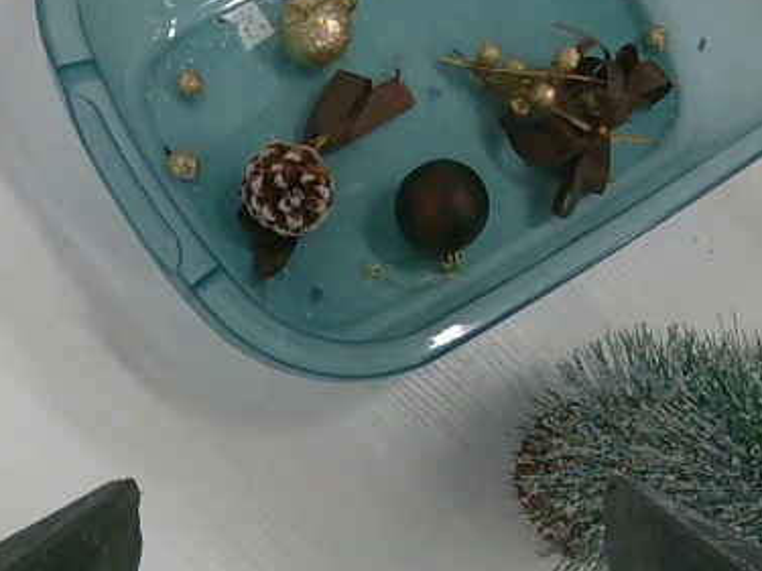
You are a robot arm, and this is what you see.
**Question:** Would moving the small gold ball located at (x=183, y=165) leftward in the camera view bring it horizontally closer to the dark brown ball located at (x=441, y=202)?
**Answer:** No.

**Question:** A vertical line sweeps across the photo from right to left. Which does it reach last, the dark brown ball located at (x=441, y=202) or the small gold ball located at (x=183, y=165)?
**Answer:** The small gold ball.

